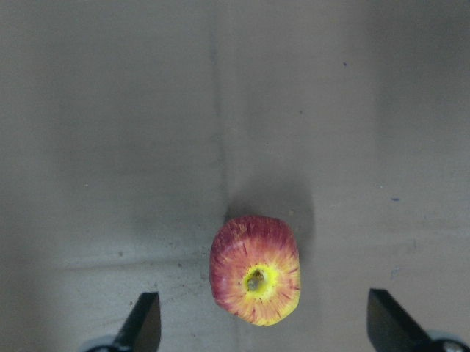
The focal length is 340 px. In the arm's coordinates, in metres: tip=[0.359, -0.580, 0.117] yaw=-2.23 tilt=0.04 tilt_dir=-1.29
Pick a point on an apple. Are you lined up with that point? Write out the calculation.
Apple: pixel (255, 268)
Spot straight below the gripper: (254, 262)
Error right in the image ≈ 0.000 m
Error up in the image ≈ -0.005 m
Image right, in the arm's axes = (cos(yaw), sin(yaw)) = (cos(-2.23), sin(-2.23)) = (-0.612, -0.790)
Image up, in the arm's axes = (-sin(yaw), cos(yaw)) = (0.790, -0.612)
Move = error right × image right + error up × image up = 0.000 × (-0.612, -0.790) + (-0.005) × (0.790, -0.612) = (-0.004, 0.003) m
Goal = tip + move = (0.359, -0.580) + (-0.004, 0.003) = (0.355, -0.577) m
Length of the move = √((-0.004)² + 0.003²) = 0.005 m
Lined up (within 0.02 m)? 0.005 < 0.02, so yes
